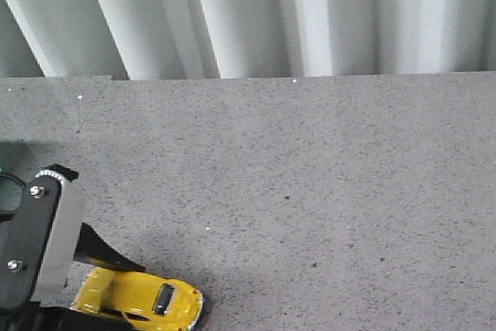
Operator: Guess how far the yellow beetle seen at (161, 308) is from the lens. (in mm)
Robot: about 424 mm
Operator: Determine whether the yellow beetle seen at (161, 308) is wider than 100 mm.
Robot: no
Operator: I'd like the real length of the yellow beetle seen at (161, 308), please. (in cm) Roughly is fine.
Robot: about 10 cm
